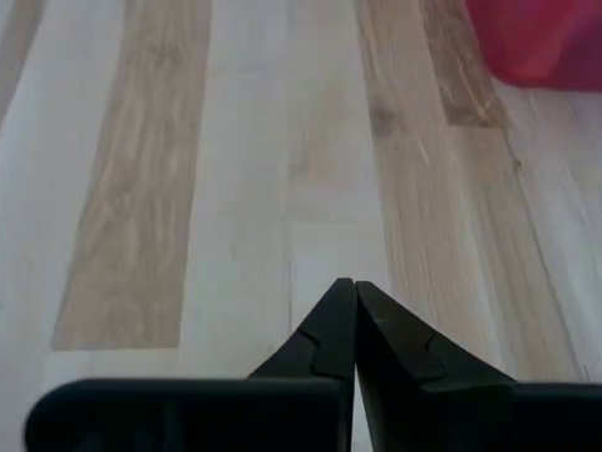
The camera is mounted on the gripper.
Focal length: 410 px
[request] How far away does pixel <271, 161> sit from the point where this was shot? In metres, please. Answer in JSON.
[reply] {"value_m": 0.201}
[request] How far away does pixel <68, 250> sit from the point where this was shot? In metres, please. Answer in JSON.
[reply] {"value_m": 0.172}
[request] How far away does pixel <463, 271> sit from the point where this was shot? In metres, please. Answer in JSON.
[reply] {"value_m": 0.182}
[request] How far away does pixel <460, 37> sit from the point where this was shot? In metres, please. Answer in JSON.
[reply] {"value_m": 0.255}
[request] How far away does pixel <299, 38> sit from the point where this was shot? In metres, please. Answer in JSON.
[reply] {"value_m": 0.242}
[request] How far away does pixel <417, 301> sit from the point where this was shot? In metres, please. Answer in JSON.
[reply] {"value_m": 0.174}
